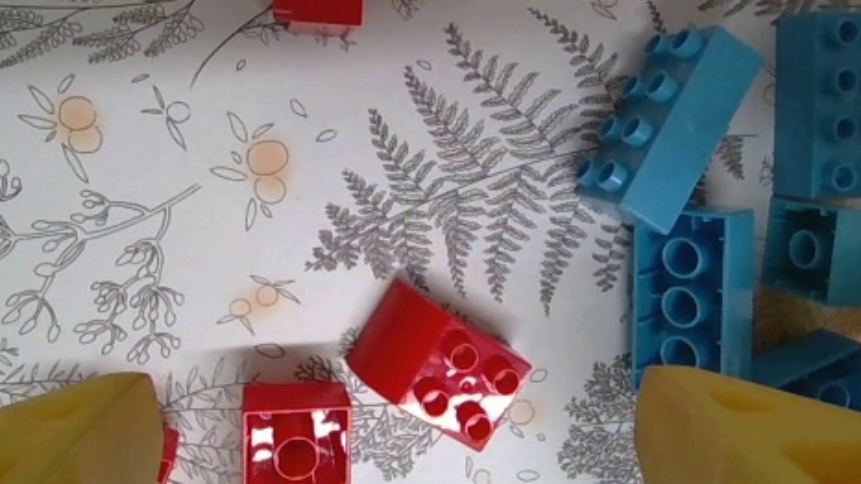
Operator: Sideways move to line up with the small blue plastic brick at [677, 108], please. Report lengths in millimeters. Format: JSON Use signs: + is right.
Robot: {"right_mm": 86}
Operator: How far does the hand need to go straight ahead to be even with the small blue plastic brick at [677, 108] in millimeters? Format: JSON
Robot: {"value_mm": 129}
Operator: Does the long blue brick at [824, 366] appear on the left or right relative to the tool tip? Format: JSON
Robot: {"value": "right"}
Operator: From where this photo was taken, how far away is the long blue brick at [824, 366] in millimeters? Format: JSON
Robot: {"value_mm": 242}
